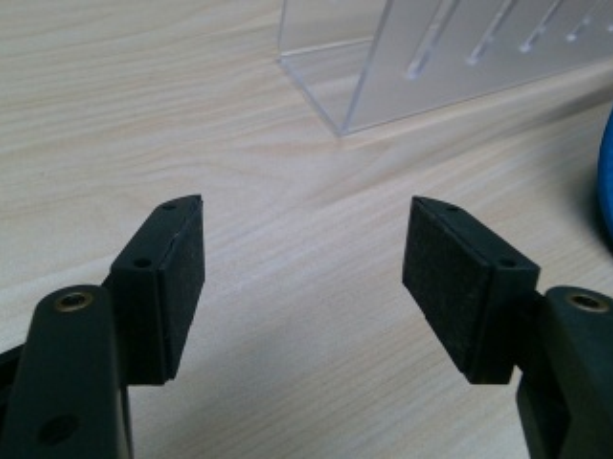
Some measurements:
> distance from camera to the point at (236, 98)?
20.6 centimeters
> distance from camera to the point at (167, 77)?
20.5 centimeters
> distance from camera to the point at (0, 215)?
14.4 centimeters
